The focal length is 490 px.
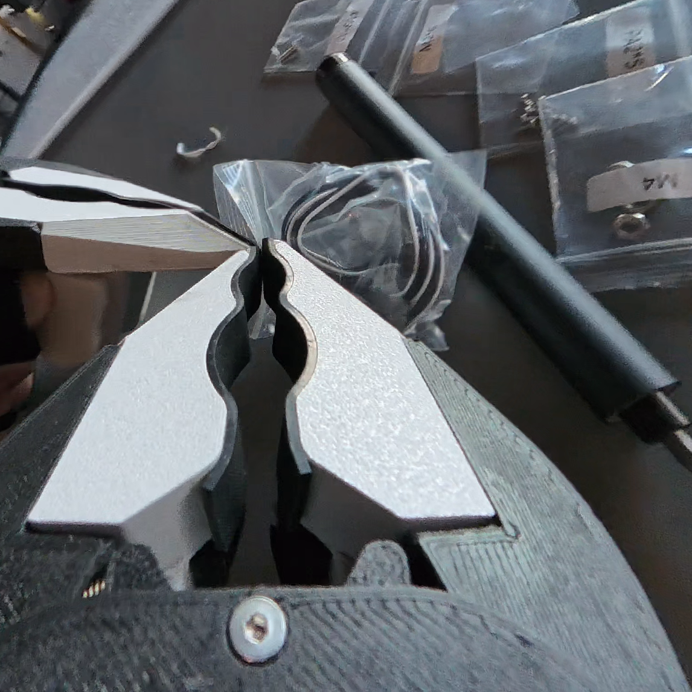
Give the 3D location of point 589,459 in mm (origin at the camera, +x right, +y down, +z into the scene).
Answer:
(53, 24, 125)

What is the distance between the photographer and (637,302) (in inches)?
5.09

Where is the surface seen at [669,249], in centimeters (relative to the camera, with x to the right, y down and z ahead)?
(7.4, -2.5, 12.8)

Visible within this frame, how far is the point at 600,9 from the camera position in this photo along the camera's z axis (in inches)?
6.11

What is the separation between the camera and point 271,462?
0.156 meters

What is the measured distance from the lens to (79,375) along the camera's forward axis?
0.269 ft

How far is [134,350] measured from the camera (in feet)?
0.290

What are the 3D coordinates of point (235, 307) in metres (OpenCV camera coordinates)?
(-0.025, -0.009, 0.102)

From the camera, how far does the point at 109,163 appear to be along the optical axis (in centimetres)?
24.9

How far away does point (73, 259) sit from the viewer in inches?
5.08

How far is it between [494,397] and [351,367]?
0.058 meters

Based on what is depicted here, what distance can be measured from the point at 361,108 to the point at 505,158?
0.167ft

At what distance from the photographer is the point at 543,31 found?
0.158 metres

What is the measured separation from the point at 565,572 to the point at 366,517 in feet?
0.078

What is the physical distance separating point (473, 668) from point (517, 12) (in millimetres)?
187

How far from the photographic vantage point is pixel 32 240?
122 millimetres
